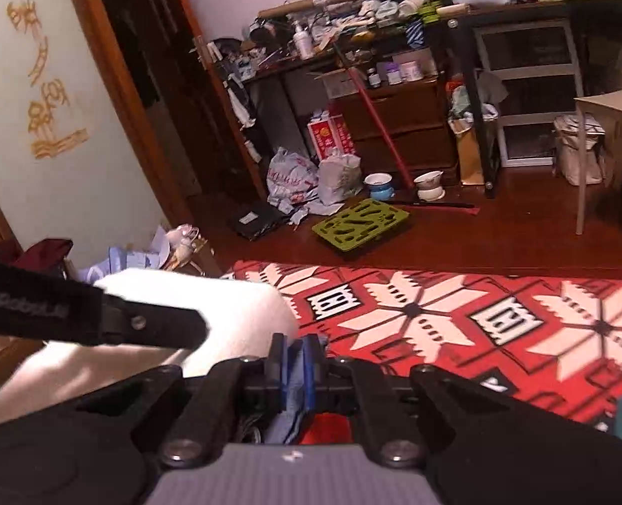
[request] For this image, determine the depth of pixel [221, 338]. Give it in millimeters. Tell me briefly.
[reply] Pixel [221, 338] is at a depth of 162 mm.
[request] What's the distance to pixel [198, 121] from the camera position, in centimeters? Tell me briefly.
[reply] The range from the camera to pixel [198, 121] is 230.0 cm.
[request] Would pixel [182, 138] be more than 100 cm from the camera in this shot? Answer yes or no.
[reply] yes
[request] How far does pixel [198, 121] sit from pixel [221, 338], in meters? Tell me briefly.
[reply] Going straight from pixel [221, 338] to pixel [198, 121] covers 2.433 m.
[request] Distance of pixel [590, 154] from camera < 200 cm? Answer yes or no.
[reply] yes
